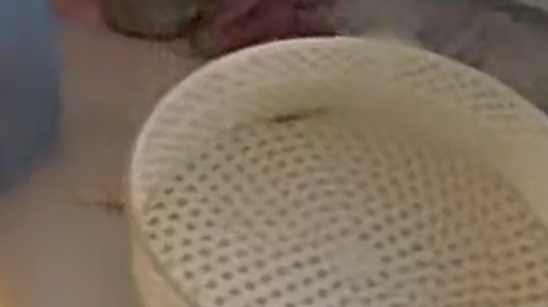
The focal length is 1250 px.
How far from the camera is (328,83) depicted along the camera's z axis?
745 mm

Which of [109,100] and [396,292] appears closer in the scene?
[396,292]

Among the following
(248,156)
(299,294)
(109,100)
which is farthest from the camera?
(109,100)

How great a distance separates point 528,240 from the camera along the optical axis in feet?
2.306

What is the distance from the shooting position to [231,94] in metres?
0.729

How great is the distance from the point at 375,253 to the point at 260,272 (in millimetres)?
68

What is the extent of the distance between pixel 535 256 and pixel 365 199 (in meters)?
0.102

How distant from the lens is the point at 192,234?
0.678 metres

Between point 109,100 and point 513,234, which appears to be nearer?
point 513,234

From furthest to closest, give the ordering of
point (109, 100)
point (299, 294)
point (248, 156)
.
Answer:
point (109, 100) > point (248, 156) > point (299, 294)

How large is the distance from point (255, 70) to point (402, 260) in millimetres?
141

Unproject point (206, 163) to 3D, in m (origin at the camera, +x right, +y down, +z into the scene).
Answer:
(-0.039, 0.006, 0.718)

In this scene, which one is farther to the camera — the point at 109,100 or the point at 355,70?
the point at 109,100

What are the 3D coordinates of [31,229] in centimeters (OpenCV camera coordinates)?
(-13.4, 4.2, 68.7)

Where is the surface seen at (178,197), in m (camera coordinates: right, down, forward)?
(-0.053, 0.025, 0.698)

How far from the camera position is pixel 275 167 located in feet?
2.397

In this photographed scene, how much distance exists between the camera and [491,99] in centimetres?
72.6

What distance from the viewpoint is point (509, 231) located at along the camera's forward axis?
0.708m

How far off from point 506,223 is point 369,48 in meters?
0.130

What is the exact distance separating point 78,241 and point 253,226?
0.100 metres

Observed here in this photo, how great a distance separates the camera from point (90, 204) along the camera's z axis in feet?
2.357

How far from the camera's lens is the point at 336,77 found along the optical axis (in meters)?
0.744

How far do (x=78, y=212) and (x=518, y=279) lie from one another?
24.9 centimetres
